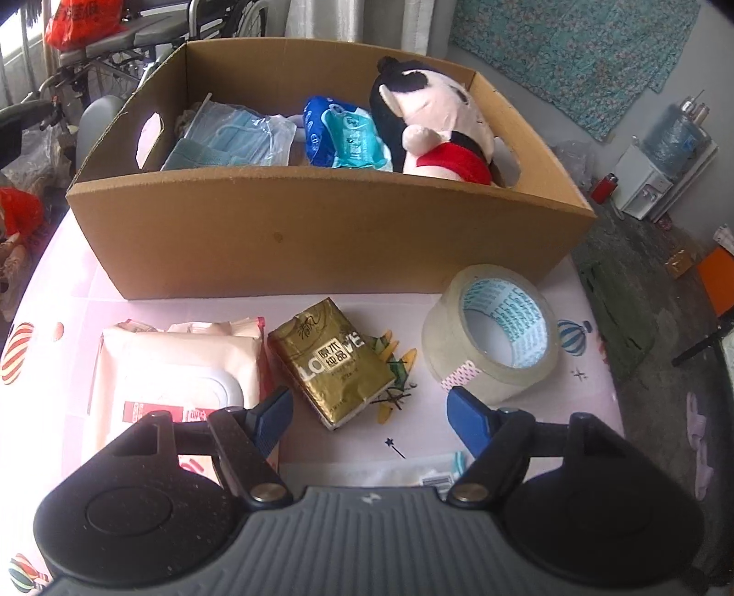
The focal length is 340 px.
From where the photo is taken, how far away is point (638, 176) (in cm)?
140.0

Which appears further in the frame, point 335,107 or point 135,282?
point 335,107

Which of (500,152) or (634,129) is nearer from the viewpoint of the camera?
(500,152)

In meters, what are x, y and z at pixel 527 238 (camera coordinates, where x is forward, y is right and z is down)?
(0.245, 0.125, -0.059)

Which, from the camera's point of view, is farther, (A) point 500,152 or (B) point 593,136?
(B) point 593,136

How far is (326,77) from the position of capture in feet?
1.16

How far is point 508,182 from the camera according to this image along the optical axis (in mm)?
346

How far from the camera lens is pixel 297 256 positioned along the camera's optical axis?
230 mm

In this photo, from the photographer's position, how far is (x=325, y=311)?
9.44 inches

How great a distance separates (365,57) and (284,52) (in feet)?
0.33

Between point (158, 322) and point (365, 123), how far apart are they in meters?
0.30

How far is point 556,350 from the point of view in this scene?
0.24 meters

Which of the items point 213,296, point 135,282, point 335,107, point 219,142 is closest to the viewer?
point 135,282

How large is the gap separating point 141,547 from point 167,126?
1.288ft

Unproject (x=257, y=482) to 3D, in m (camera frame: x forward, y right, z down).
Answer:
(0.063, -0.024, 0.036)

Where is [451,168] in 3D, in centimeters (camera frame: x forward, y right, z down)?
(27.5, 7.3, -12.7)

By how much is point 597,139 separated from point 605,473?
211.8cm

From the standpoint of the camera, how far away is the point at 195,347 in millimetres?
179

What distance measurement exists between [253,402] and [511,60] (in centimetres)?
170.7

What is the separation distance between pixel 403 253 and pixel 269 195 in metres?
0.11

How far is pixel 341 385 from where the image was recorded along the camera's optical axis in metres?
0.22

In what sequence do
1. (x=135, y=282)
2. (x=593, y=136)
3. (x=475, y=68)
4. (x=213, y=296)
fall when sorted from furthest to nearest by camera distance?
(x=593, y=136), (x=475, y=68), (x=213, y=296), (x=135, y=282)

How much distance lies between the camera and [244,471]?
6.7 cm
